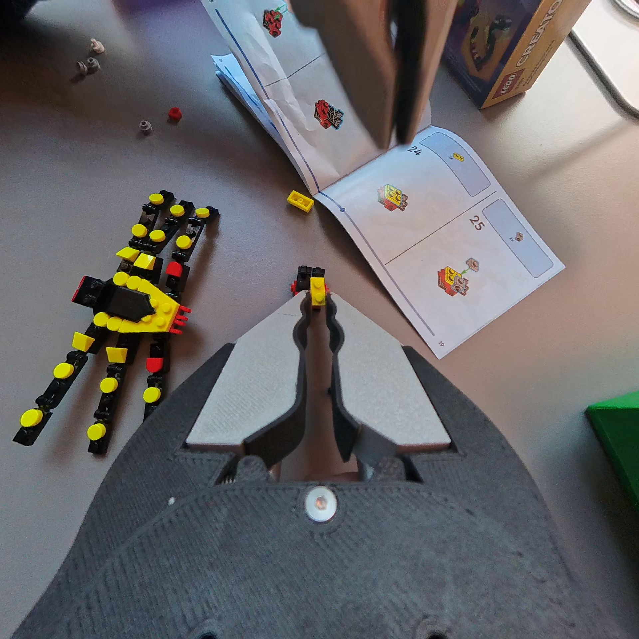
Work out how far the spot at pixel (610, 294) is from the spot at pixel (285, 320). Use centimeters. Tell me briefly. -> It comes to 20.1 centimeters.
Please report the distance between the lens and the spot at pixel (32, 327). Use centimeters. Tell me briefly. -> I'd estimate 16.3 centimeters.
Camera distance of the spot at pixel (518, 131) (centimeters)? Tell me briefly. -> Estimated at 19.2 centimeters.
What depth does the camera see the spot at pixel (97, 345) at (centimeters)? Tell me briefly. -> I'd say 15.2 centimeters.
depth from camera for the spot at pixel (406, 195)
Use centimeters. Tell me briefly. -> 17.4 centimeters.
